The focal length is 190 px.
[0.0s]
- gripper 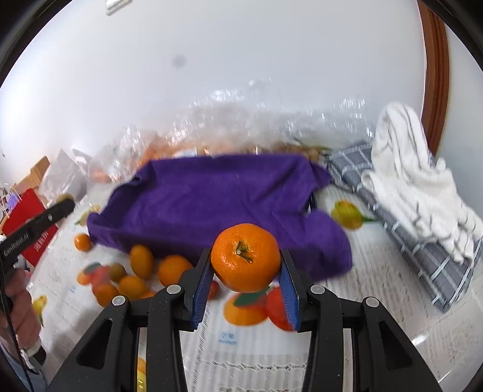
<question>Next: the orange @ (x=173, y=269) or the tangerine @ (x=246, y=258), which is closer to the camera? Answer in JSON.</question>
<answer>{"result": "tangerine"}</answer>
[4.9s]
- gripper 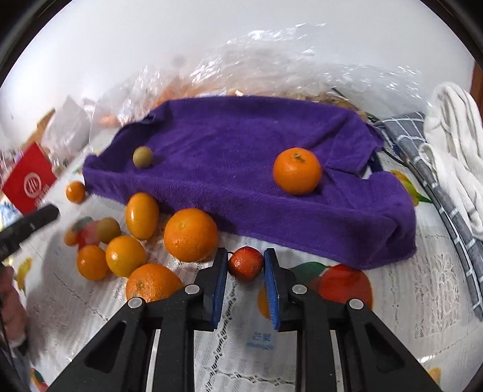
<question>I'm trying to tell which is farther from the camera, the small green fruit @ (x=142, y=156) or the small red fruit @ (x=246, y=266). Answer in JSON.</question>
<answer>{"result": "small green fruit"}</answer>
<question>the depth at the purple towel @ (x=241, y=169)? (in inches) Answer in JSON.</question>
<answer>{"result_in": 7.6}</answer>
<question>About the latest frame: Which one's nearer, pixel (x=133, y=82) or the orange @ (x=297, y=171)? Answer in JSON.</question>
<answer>{"result": "orange @ (x=297, y=171)"}</answer>
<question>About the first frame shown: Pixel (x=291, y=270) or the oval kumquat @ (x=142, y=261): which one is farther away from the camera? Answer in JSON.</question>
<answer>{"result": "oval kumquat @ (x=142, y=261)"}</answer>
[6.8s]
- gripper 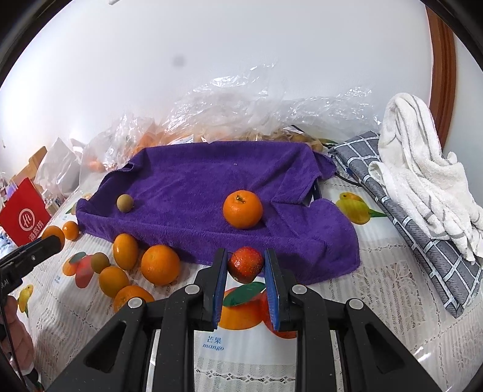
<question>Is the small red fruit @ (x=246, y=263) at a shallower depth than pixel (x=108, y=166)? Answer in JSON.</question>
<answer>{"result": true}</answer>
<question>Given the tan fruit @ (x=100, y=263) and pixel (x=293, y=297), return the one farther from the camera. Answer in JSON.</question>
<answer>{"result": "tan fruit @ (x=100, y=263)"}</answer>
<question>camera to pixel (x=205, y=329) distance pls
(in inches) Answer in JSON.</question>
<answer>{"result_in": 2.4}</answer>
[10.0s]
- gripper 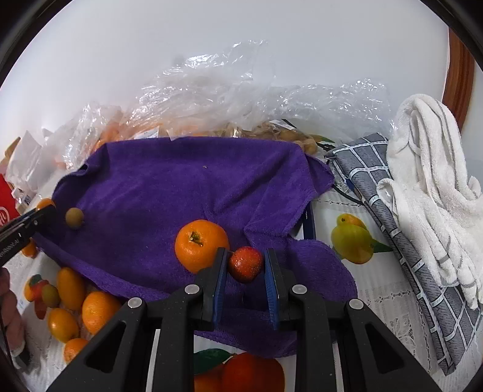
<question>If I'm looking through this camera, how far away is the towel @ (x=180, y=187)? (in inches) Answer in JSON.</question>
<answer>{"result_in": 8.5}</answer>
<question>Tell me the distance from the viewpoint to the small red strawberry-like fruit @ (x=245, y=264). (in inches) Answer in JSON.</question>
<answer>{"result_in": 4.0}</answer>
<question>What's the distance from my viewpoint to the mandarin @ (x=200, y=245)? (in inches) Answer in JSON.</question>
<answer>{"result_in": 4.8}</answer>
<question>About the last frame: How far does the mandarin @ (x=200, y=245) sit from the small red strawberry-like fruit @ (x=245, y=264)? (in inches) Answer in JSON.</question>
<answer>{"result_in": 1.4}</answer>
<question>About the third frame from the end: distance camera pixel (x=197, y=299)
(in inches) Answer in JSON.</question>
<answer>{"result_in": 2.7}</answer>
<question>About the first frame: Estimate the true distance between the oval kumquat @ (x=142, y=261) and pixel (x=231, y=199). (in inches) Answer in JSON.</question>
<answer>{"result_in": 6.3}</answer>
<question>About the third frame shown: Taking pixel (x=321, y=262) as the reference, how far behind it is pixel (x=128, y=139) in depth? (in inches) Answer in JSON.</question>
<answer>{"result_in": 8.6}</answer>
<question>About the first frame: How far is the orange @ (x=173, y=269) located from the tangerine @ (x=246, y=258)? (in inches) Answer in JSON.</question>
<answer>{"result_in": 4.5}</answer>
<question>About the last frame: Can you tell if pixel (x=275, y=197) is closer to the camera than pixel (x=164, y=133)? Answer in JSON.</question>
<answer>{"result": true}</answer>
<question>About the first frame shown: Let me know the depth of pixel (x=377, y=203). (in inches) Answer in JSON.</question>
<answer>{"result_in": 8.3}</answer>
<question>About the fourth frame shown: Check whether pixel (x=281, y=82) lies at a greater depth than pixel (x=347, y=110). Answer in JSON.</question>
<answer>{"result": true}</answer>
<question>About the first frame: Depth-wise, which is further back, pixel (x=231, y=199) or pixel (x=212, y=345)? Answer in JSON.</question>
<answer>{"result": "pixel (x=231, y=199)"}</answer>
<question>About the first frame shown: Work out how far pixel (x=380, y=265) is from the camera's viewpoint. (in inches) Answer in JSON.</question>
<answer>{"result_in": 6.6}</answer>
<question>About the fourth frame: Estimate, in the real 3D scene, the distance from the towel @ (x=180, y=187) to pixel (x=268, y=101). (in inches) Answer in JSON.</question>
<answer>{"result_in": 6.0}</answer>
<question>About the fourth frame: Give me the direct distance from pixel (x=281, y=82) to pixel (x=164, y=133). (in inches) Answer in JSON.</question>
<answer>{"result_in": 8.3}</answer>
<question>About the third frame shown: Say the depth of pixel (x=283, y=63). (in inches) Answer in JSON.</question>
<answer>{"result_in": 12.3}</answer>
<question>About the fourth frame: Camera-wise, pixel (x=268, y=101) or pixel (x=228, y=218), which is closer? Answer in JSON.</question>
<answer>{"result": "pixel (x=228, y=218)"}</answer>
